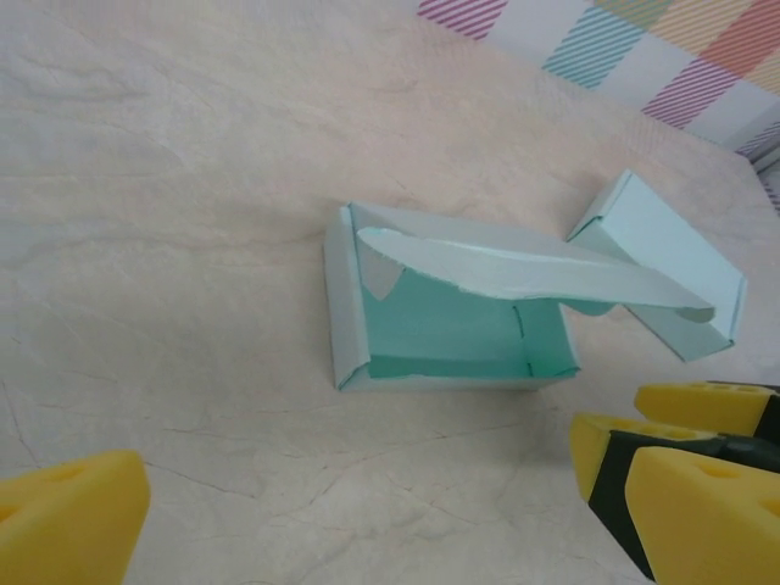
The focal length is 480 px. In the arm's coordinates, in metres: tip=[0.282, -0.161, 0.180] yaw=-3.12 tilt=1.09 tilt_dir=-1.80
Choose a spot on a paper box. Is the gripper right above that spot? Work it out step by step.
Paper box: pixel (629, 226)
Going straight down, the gripper lands at: (232, 547)
Offset right in the picture ≈ 0.282 m
Offset up in the picture ≈ 0.250 m
Picture right, in the arm's axes = (cos(yaw), sin(yaw)) = (cos(-3.12), sin(-3.12)) = (-1.000, -0.022)
Picture up, in the arm's axes = (-sin(yaw), cos(yaw)) = (0.022, -1.000)
Move = offset right * picture right + offset up * picture up = 0.282 * (-1.000, -0.022) + 0.250 * (0.022, -1.000) = (-0.276, -0.256) m
Goal = tip + move = (0.282, -0.161) + (-0.276, -0.256) = (0.006, -0.417) m
Length of the move = sqrt((-0.276)^2 + (-0.256)^2) = 0.376 m
Lined up (within 0.02 m)? 0.376 >= 0.02, so no
